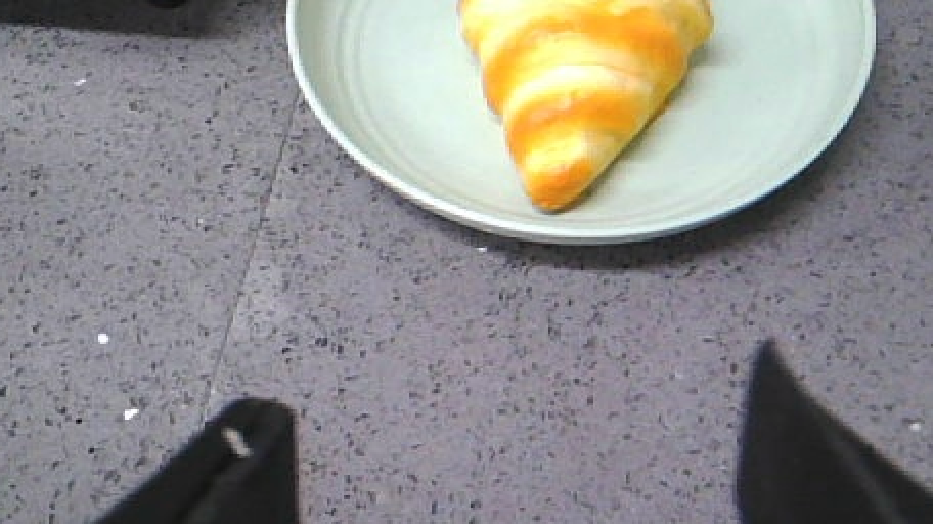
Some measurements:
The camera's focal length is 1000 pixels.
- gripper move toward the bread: Right 2.2 cm, up 1.1 cm, forward 21.3 cm.
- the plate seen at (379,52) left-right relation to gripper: Left.
